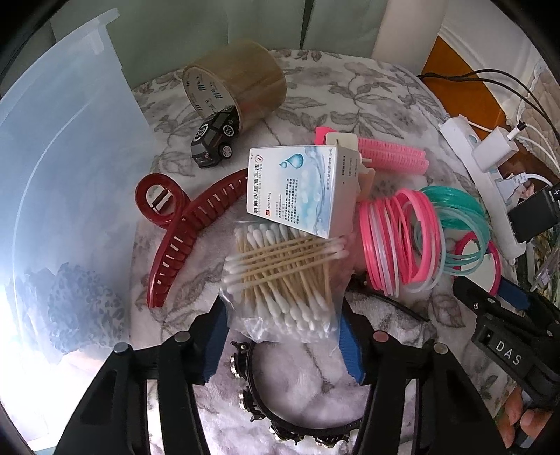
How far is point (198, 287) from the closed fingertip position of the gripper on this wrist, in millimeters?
59

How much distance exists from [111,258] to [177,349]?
0.128m

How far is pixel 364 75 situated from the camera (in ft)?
0.736

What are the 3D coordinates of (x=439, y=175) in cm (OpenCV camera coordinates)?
(16.4, -6.5, 16.9)

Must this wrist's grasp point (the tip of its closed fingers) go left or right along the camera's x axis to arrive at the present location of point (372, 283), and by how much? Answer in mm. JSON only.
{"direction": "right", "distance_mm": 52}

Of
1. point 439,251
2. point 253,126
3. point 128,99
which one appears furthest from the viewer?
point 253,126

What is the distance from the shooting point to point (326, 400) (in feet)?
0.380

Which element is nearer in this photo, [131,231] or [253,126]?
[131,231]

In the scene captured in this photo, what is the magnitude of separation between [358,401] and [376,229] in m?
0.122

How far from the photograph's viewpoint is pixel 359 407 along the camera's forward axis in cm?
11.2

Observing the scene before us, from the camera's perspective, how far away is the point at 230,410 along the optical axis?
0.114m

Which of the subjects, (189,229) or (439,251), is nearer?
(439,251)

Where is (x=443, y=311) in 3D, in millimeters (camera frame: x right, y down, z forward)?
(133, 58, 129)

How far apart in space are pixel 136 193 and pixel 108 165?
0.037 meters

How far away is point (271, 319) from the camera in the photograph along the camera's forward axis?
10.0 cm

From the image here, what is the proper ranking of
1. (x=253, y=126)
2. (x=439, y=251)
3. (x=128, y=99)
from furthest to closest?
(x=253, y=126)
(x=128, y=99)
(x=439, y=251)

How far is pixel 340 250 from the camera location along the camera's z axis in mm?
112

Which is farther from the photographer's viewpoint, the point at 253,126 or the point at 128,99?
the point at 253,126

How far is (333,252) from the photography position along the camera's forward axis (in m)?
0.113

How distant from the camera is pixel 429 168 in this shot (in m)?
0.171

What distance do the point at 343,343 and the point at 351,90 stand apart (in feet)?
0.884

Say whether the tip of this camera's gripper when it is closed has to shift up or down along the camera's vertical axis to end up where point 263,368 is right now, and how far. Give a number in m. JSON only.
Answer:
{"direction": "down", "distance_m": 0.051}

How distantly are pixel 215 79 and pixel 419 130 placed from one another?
0.222 meters

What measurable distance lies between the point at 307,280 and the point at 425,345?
0.383 feet

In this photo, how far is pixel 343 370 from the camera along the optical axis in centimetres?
12.2

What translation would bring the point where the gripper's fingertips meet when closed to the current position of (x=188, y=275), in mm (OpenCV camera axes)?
(-67, -8, 15)

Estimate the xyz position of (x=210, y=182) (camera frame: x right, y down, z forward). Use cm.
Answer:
(-5.8, -4.7, 16.9)
